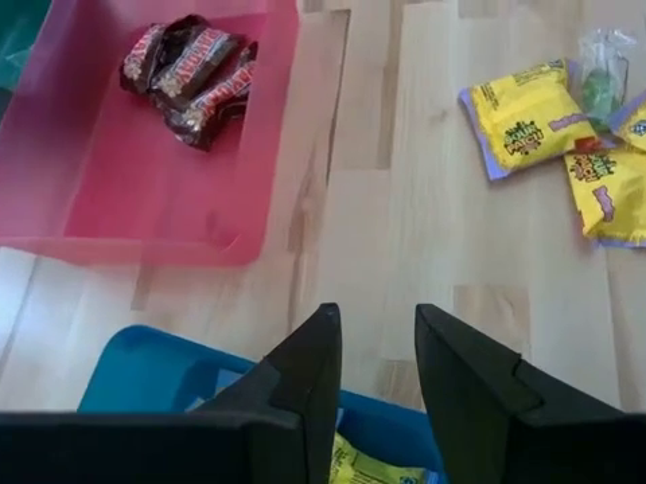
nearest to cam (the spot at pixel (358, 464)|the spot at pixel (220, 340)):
The spot at pixel (358, 464).
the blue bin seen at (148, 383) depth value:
253 millimetres.
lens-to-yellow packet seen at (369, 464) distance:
220 millimetres.
